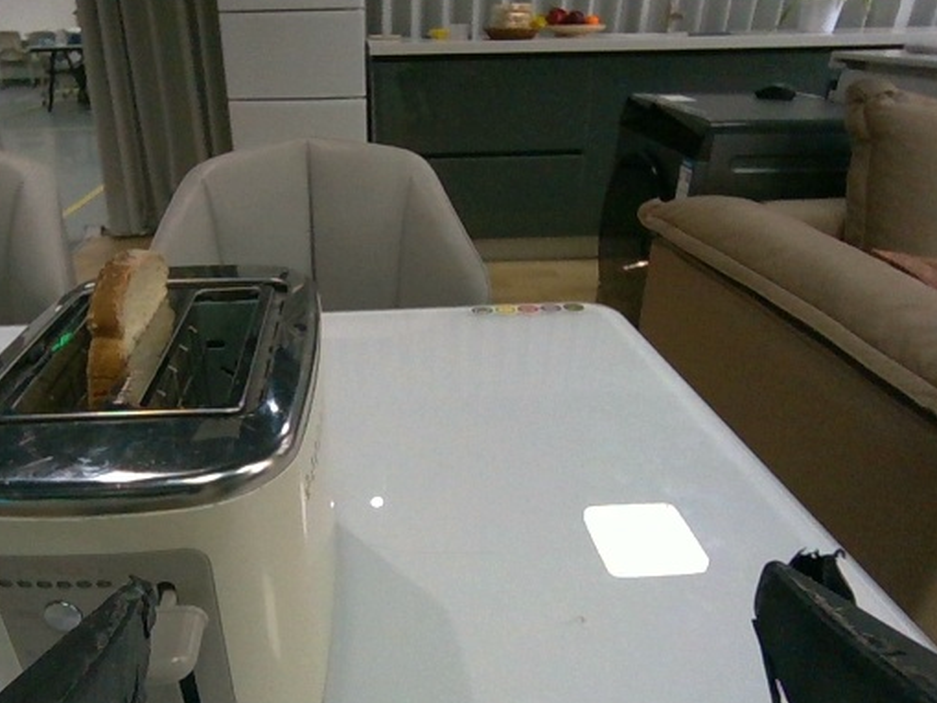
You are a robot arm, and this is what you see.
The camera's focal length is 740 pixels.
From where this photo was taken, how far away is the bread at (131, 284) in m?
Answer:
0.340
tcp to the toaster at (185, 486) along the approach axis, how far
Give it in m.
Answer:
0.135
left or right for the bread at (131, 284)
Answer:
left
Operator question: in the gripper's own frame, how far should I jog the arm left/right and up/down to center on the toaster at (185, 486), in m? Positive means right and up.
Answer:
[-0.071, -0.078]
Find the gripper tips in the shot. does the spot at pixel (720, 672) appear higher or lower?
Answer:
lower
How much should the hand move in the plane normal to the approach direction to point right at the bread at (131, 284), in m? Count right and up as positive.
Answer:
[-0.117, -0.045]
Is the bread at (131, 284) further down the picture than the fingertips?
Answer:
no
